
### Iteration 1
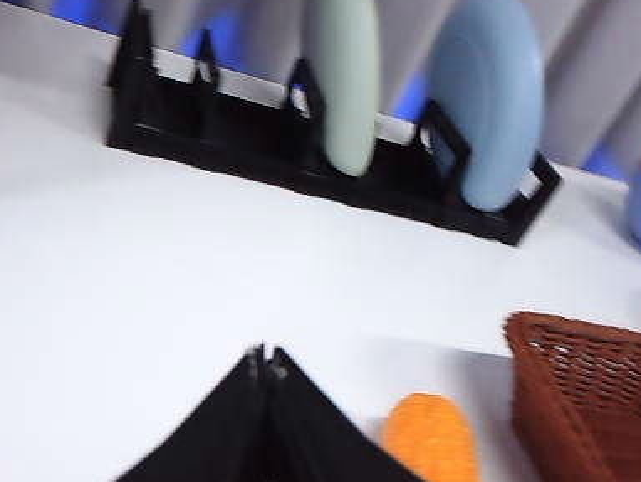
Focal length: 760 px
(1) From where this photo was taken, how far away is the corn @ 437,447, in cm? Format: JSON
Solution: {"estimate_cm": 38.7}

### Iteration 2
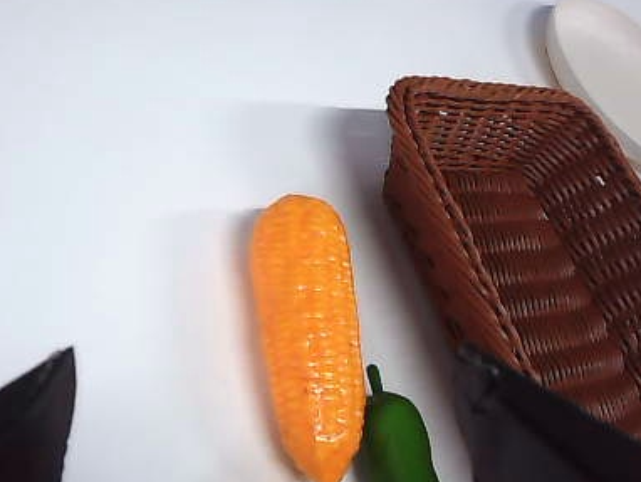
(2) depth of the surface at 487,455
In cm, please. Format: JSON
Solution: {"estimate_cm": 11.9}
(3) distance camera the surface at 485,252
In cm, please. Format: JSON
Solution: {"estimate_cm": 45.2}
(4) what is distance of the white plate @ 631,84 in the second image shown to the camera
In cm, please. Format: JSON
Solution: {"estimate_cm": 70.6}
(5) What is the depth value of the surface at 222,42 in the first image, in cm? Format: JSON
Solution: {"estimate_cm": 78.6}

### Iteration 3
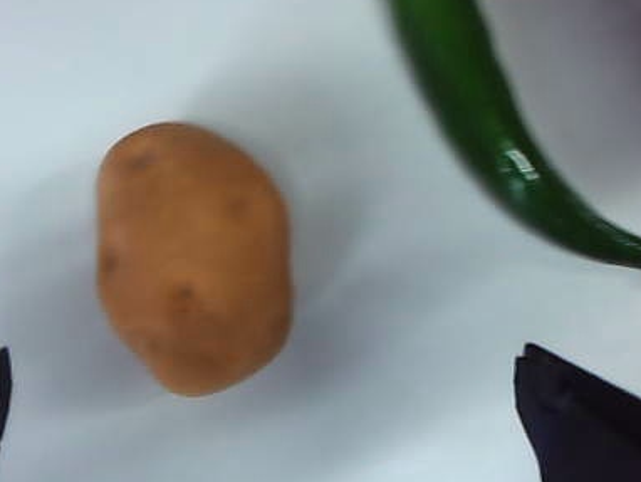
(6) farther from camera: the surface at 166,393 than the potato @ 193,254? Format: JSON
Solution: {"estimate": true}
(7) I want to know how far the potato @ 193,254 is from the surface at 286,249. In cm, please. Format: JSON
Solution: {"estimate_cm": 3.4}
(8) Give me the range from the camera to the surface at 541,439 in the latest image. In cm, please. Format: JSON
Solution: {"estimate_cm": 9.9}

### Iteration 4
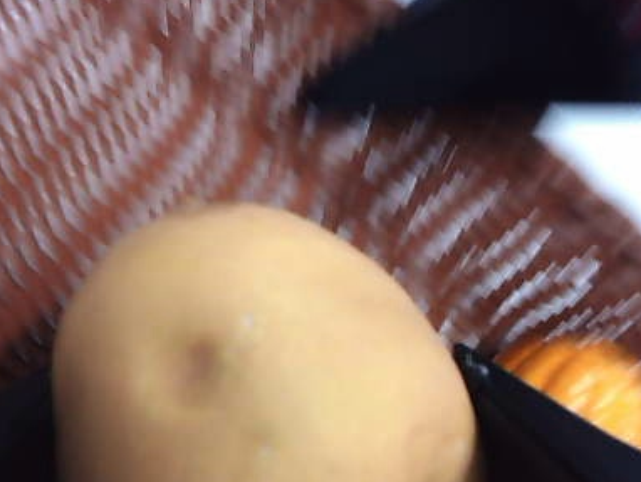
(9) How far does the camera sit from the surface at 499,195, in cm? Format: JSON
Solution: {"estimate_cm": 23.9}

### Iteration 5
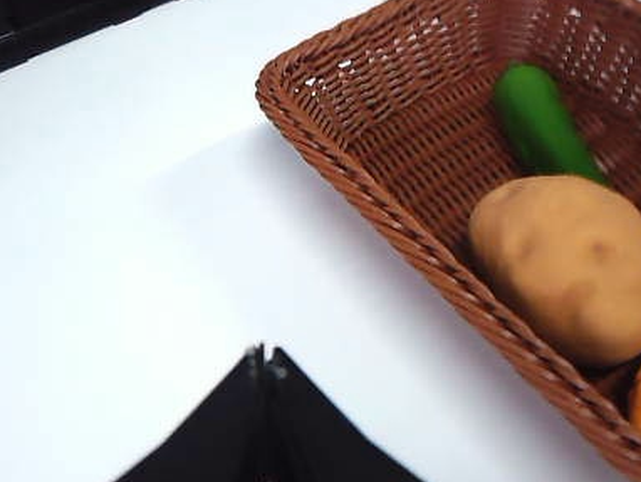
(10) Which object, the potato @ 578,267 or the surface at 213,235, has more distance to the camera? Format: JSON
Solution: {"estimate": "surface at 213,235"}

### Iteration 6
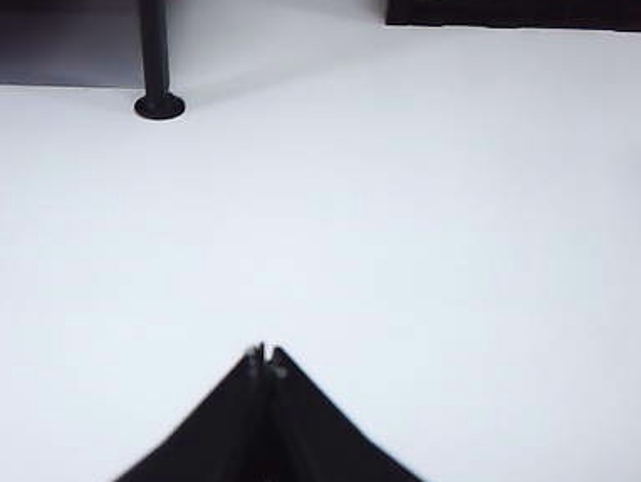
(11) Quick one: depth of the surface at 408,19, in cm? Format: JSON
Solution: {"estimate_cm": 52.7}
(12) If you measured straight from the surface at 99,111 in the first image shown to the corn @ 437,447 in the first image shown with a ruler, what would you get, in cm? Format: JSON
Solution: {"estimate_cm": 37.5}
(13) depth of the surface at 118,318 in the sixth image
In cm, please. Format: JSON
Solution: {"estimate_cm": 28.2}
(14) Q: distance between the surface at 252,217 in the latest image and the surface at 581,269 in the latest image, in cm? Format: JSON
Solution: {"estimate_cm": 13.9}
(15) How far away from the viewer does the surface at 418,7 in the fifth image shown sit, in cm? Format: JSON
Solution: {"estimate_cm": 40.3}
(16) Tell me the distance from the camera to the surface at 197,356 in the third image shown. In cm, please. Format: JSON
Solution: {"estimate_cm": 21.8}
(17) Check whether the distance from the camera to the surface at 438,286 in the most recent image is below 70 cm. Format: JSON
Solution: {"estimate": true}
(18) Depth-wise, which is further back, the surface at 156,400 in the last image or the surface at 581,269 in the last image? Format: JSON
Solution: {"estimate": "surface at 581,269 in the last image"}
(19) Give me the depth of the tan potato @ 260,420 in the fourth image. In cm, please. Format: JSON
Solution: {"estimate_cm": 8.3}
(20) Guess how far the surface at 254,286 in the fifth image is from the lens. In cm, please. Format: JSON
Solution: {"estimate_cm": 38.1}
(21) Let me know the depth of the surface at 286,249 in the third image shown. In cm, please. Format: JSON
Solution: {"estimate_cm": 23.9}
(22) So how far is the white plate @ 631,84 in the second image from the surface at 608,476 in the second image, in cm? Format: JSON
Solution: {"estimate_cm": 68.3}
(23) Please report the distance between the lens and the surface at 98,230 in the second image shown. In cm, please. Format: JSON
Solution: {"estimate_cm": 34.3}
